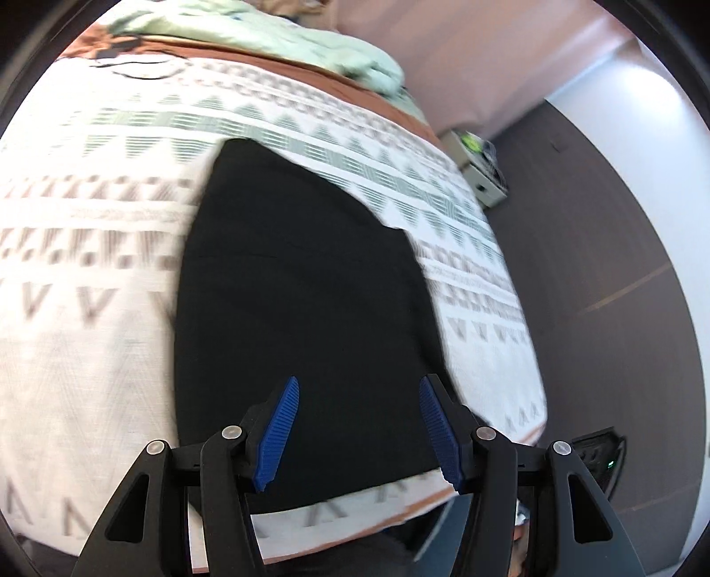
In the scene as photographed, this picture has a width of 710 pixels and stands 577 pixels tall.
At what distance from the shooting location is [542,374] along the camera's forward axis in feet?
4.06

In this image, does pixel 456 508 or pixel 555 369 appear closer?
pixel 456 508

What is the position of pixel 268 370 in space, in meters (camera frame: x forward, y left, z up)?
(0.213, 0.073, -0.051)

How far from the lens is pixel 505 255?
1537 millimetres

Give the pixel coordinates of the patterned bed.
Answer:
(89, 346)

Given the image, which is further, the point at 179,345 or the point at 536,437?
the point at 536,437

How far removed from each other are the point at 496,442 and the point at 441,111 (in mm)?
1770

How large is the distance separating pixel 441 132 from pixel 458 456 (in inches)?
71.15

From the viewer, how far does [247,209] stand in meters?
0.26

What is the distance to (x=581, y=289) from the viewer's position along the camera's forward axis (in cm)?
110.2

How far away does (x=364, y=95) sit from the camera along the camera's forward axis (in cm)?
73.8

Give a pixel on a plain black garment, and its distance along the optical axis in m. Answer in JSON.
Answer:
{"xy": [301, 284], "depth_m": 0.267}

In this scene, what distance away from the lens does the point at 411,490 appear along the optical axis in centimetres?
26.2

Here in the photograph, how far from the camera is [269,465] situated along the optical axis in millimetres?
72

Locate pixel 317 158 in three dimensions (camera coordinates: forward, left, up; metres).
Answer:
(0.434, 0.072, 0.270)

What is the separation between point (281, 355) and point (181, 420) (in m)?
0.10

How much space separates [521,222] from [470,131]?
0.67 meters

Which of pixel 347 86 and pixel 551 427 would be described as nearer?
pixel 347 86

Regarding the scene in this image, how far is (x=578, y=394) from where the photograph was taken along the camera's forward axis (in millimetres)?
1033
